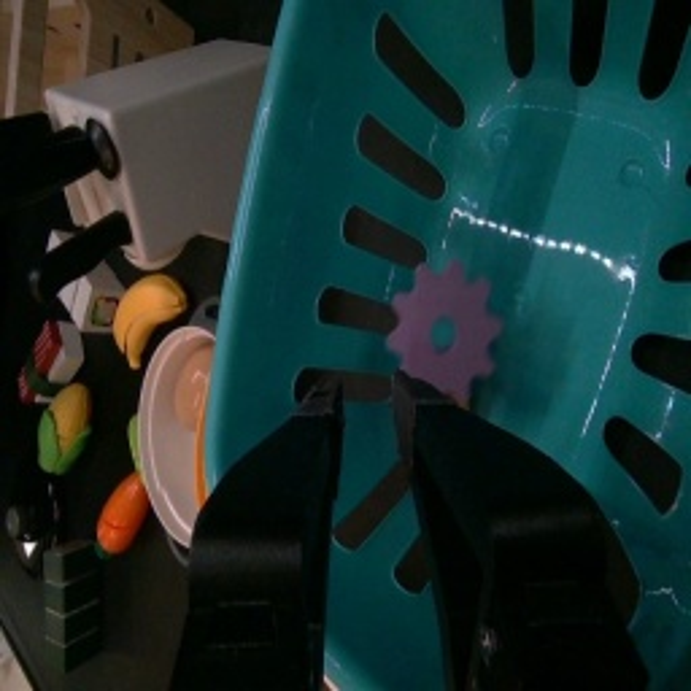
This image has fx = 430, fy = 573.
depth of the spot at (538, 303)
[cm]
approximately 21.3 cm
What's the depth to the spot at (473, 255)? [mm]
approximately 230 mm
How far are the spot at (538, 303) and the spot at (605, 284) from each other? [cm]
approximately 3.0 cm
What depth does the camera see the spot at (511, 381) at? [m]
approximately 0.220 m
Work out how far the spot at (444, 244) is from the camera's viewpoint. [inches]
approximately 9.4 in
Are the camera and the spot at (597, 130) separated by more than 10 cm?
yes
